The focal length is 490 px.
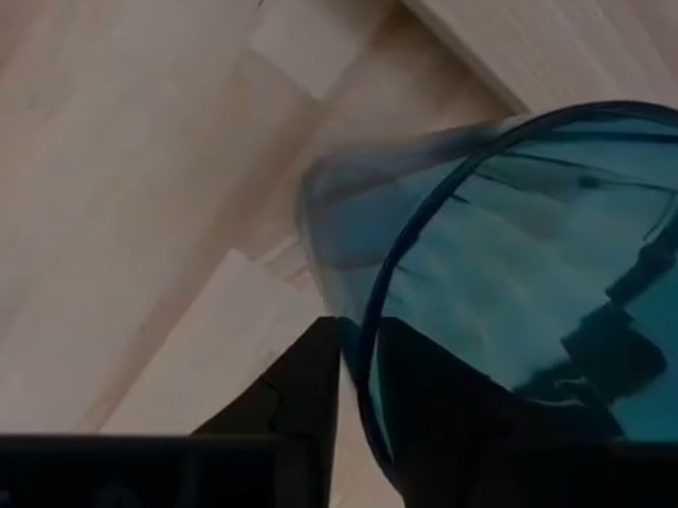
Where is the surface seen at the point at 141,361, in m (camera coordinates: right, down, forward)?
(-0.098, 0.054, 0.239)

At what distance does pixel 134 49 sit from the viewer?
20.4cm

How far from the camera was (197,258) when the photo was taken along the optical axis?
23.4 centimetres

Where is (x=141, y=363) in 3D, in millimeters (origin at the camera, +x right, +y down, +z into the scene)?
(-98, 54, 239)

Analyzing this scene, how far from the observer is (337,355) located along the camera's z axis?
0.086 meters

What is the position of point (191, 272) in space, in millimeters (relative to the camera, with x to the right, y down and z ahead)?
(-71, 9, 234)

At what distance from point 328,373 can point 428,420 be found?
0.054 ft

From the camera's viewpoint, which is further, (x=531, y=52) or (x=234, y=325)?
(x=234, y=325)

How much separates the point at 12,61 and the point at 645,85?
272mm

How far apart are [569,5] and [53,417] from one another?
30.0 centimetres

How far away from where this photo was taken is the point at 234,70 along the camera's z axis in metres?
0.217

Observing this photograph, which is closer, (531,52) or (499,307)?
(499,307)

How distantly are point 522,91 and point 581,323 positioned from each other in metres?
0.121

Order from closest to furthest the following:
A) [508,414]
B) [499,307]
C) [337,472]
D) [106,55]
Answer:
[508,414] < [499,307] < [106,55] < [337,472]

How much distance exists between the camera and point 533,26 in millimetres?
205

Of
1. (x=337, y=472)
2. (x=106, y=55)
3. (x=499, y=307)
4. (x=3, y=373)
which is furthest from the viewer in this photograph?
(x=337, y=472)

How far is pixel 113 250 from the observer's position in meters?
0.222

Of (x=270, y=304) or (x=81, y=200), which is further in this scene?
(x=270, y=304)

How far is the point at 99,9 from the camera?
19.7cm

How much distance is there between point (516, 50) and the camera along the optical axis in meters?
0.206

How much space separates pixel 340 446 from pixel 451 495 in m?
0.232

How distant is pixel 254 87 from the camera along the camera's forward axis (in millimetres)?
221

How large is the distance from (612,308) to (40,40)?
226 mm
